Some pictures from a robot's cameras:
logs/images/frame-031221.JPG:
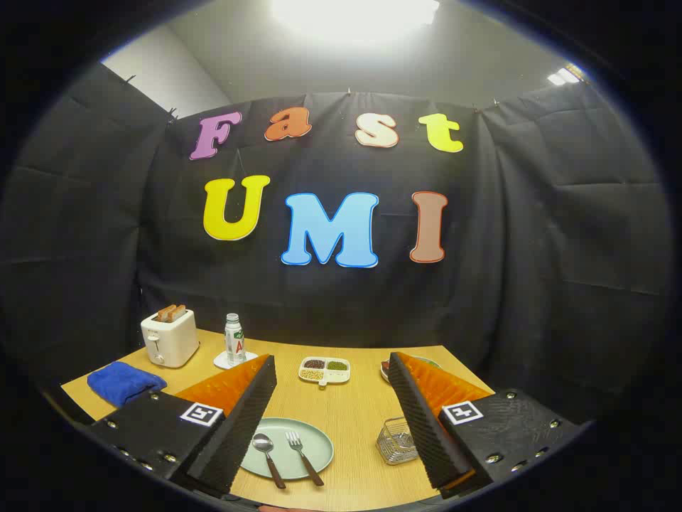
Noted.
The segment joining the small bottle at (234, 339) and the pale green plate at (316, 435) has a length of 40.3 centimeters.
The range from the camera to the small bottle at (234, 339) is 59.5 centimeters.
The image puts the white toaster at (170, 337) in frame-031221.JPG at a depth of 48.6 centimeters.
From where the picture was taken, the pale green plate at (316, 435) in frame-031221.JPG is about 32.5 centimeters away.
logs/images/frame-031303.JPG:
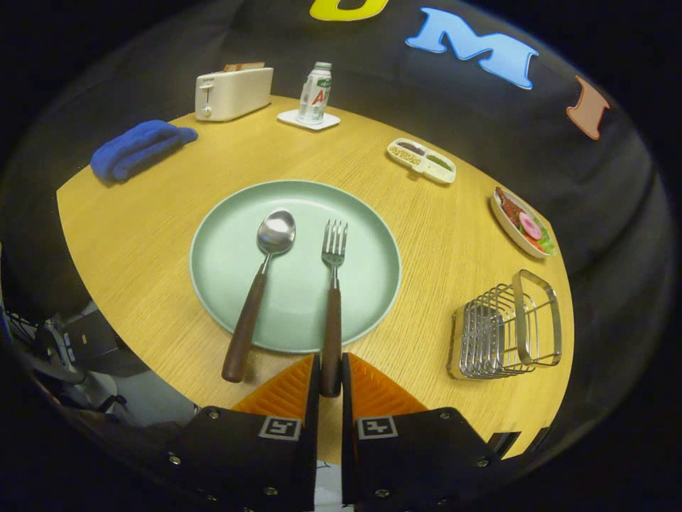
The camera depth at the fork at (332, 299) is 18.7 centimeters.
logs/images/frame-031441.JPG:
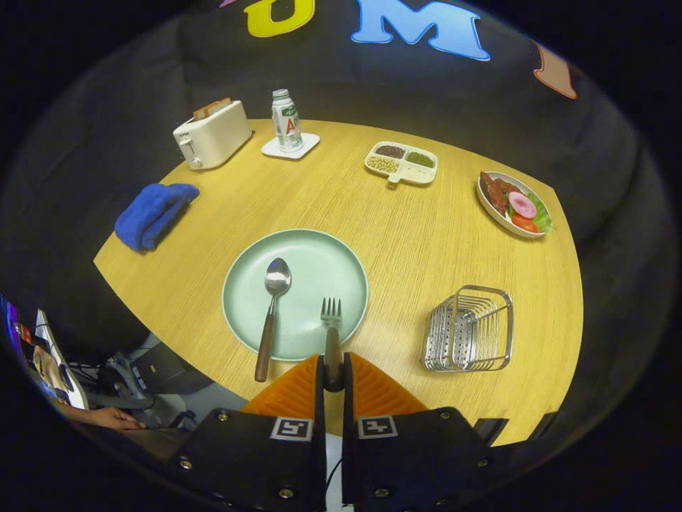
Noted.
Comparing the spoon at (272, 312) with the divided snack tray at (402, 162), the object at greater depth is the divided snack tray.
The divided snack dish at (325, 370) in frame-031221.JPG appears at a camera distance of 62.8 centimeters.
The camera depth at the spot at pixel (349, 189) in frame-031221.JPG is 86.5 centimeters.
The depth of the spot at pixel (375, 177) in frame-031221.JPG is 86.5 centimeters.
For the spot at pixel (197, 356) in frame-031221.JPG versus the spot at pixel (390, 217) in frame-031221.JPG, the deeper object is the spot at pixel (390, 217) in frame-031221.JPG.
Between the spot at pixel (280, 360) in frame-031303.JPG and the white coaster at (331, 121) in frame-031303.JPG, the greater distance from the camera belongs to the white coaster at (331, 121) in frame-031303.JPG.
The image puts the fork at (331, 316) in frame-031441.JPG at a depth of 28.2 centimeters.
